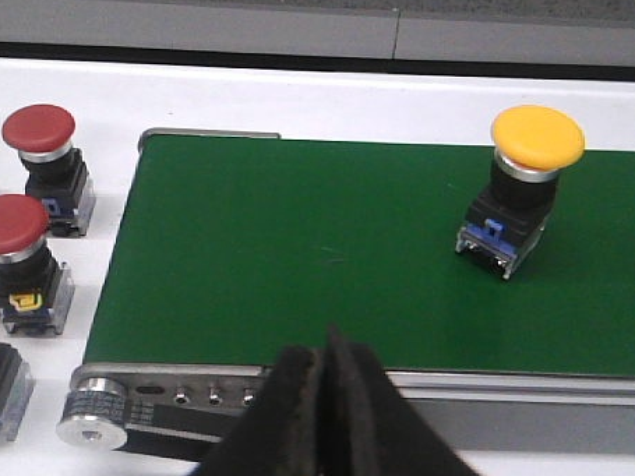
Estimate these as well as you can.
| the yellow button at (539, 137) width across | 36mm |
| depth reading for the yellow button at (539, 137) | 282mm |
